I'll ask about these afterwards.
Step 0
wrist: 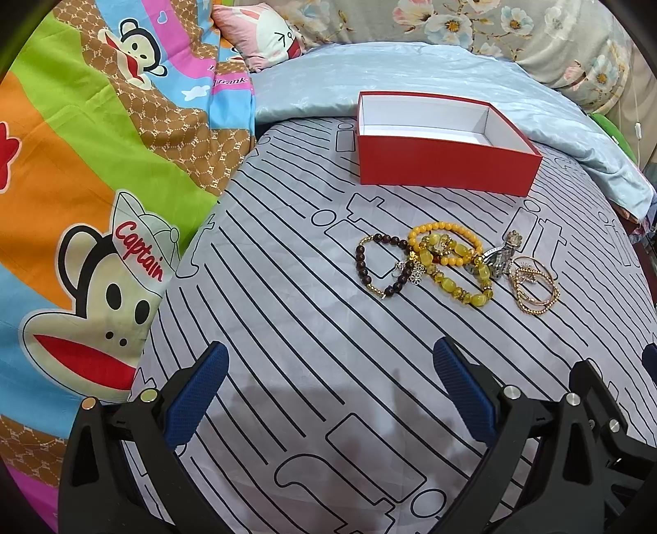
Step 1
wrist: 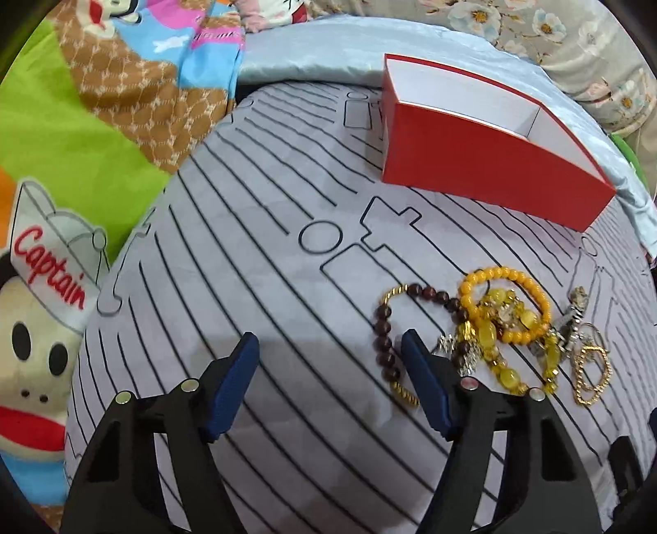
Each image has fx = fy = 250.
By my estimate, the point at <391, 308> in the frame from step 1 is 5.1 in from the camera.
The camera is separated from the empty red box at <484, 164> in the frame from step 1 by 5.5 in.
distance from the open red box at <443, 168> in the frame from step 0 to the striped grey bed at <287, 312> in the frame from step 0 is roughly 8.8 in
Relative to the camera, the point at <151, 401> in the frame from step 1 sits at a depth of 2.4 in.
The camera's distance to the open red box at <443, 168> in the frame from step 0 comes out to 9.7 in.
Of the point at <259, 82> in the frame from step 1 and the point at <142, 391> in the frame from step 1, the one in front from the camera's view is the point at <142, 391> in the frame from step 1.
